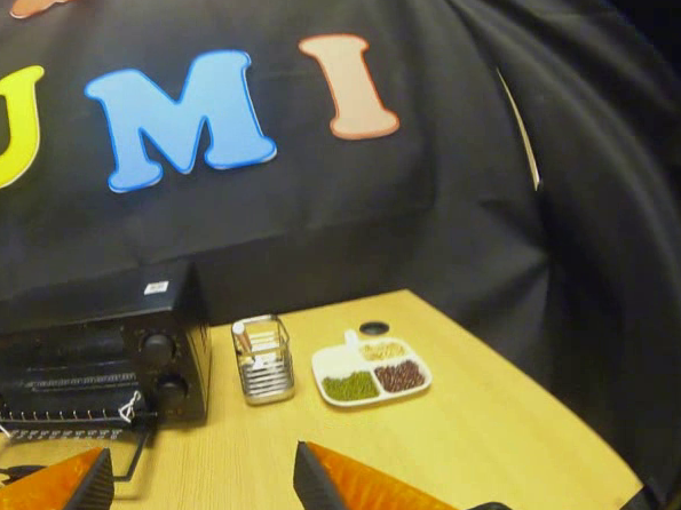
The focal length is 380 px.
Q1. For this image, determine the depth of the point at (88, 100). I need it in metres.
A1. 0.559

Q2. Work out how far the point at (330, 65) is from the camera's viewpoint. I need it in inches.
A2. 27.5

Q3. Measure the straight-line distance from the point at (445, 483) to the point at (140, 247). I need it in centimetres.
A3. 68.5

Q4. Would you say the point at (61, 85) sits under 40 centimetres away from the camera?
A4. nope

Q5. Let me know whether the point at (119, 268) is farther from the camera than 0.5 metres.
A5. yep

